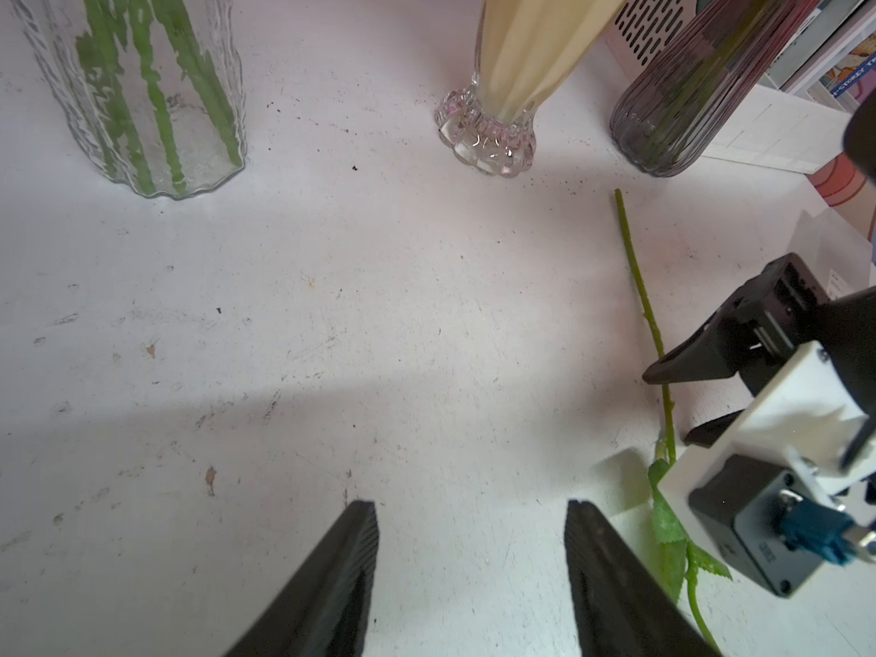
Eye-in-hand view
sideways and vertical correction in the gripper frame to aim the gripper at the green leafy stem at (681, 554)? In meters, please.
0.113 right, 0.117 down
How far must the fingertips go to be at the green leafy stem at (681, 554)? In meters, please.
0.176
